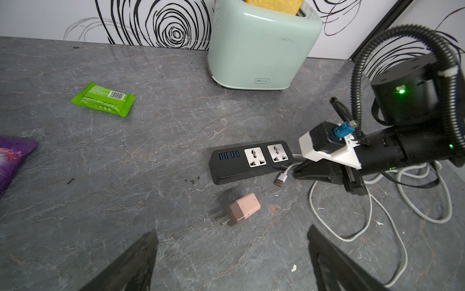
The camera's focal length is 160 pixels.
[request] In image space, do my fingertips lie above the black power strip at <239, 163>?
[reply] No.
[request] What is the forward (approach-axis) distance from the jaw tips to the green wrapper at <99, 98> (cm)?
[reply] Approx. 23.1 cm.
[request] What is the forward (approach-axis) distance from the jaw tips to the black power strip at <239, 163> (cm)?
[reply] Approx. 17.6 cm.
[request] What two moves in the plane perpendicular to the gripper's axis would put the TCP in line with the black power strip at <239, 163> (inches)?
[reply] It's 0.6 in right and 2.4 in down.
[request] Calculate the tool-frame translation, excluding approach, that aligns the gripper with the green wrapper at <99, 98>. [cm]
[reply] Move 23.3 cm left and 3.0 cm up.
